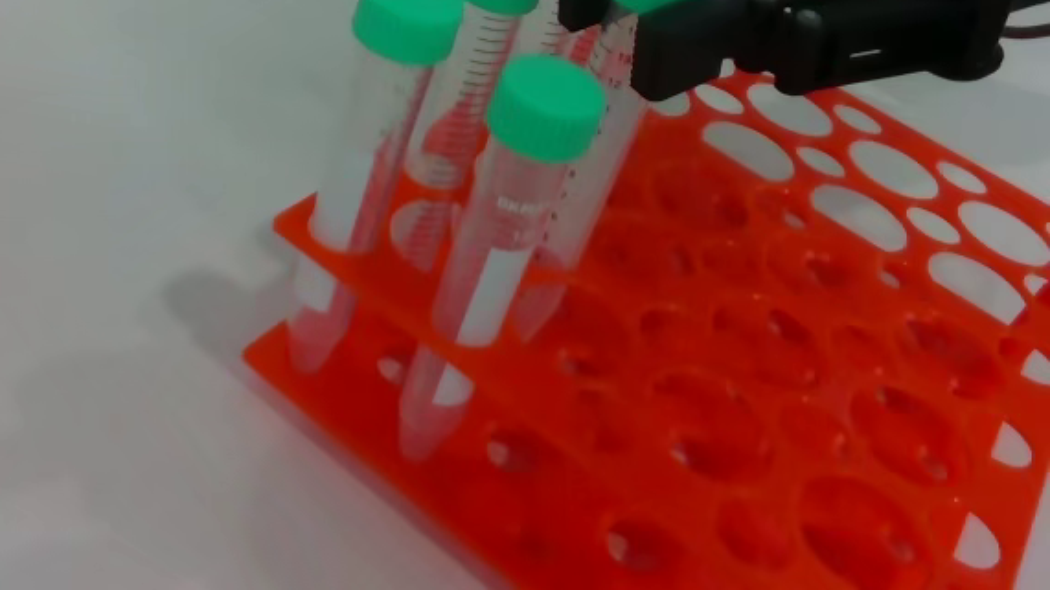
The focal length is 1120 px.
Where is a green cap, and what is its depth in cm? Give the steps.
Pixel: (545, 111)
Edges: (496, 87), (596, 130)
Size in the image = √((596 - 496)² + (130 - 87)²) = 109 px
Actual size ≈ 2.0 cm
Distance = focal length · actual size / size in the image = 1120 · 2.0 / 109 = 20.6 cm
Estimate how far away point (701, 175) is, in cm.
31.8
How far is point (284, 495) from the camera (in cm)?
25.7
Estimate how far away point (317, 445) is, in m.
0.270
